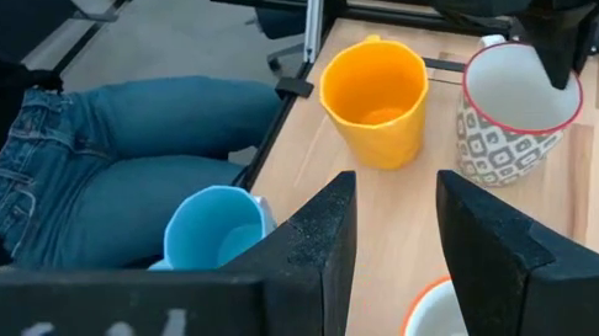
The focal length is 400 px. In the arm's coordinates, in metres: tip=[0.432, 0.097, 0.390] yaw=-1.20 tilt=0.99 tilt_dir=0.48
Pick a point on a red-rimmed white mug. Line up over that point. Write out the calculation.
Red-rimmed white mug: at (433, 319)
Going straight down, the gripper lands at: (418, 296)
Error right in the picture ≈ 0.007 m
Error up in the picture ≈ -0.010 m
Picture right, in the arm's axes = (cos(yaw), sin(yaw)) = (cos(-1.20), sin(-1.20)) = (0.362, -0.932)
Picture up, in the arm's axes = (-sin(yaw), cos(yaw)) = (0.932, 0.362)
Move = error right × picture right + error up × picture up = 0.007 × (0.362, -0.932) + (-0.010) × (0.932, 0.362) = (-0.007, -0.010) m
Goal = tip + move = (0.432, 0.097) + (-0.007, -0.010) = (0.425, 0.087) m
Distance to move = √((-0.007)² + (-0.010)²) = 0.012 m
Lined up already (within 0.02 m)? 0.012 < 0.02, so yes
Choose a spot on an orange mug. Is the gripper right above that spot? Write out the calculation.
Orange mug: at (372, 83)
Going straight down, the gripper lands at: (418, 296)
Error right in the picture ≈ -0.028 m
Error up in the picture ≈ 0.191 m
Picture right, in the arm's axes = (cos(yaw), sin(yaw)) = (cos(-1.20), sin(-1.20)) = (0.362, -0.932)
Picture up, in the arm's axes = (-sin(yaw), cos(yaw)) = (0.932, 0.362)
Move = error right × picture right + error up × picture up = -0.028 × (0.362, -0.932) + 0.191 × (0.932, 0.362) = (0.168, 0.095) m
Goal = tip + move = (0.432, 0.097) + (0.168, 0.095) = (0.600, 0.192) m
Distance to move = √(0.168² + 0.095²) = 0.193 m
Lined up (within 0.02 m)? 0.193 ≥ 0.02, so no
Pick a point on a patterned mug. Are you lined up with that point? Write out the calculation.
Patterned mug: at (515, 112)
Going straight down, the gripper lands at: (418, 296)
Error right in the picture ≈ 0.086 m
Error up in the picture ≈ 0.138 m
Picture right, in the arm's axes = (cos(yaw), sin(yaw)) = (cos(-1.20), sin(-1.20)) = (0.362, -0.932)
Picture up, in the arm's axes = (-sin(yaw), cos(yaw)) = (0.932, 0.362)
Move = error right × picture right + error up × picture up = 0.086 × (0.362, -0.932) + 0.138 × (0.932, 0.362) = (0.160, -0.030) m
Goal = tip + move = (0.432, 0.097) + (0.160, -0.030) = (0.592, 0.067) m
Distance to move = √(0.160² + (-0.030)²) = 0.163 m
Lined up (within 0.02 m)? 0.163 ≥ 0.02, so no
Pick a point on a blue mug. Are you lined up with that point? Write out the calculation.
Blue mug: at (222, 220)
Going straight down, the gripper lands at: (418, 296)
Error right in the picture ≈ -0.191 m
Error up in the picture ≈ 0.099 m
Picture right, in the arm's axes = (cos(yaw), sin(yaw)) = (cos(-1.20), sin(-1.20)) = (0.362, -0.932)
Picture up, in the arm's axes = (-sin(yaw), cos(yaw)) = (0.932, 0.362)
Move = error right × picture right + error up × picture up = -0.191 × (0.362, -0.932) + 0.099 × (0.932, 0.362) = (0.023, 0.214) m
Goal = tip + move = (0.432, 0.097) + (0.023, 0.214) = (0.455, 0.311) m
Distance to move = √(0.023² + 0.214²) = 0.215 m
Lined up (within 0.02 m)? 0.215 ≥ 0.02, so no
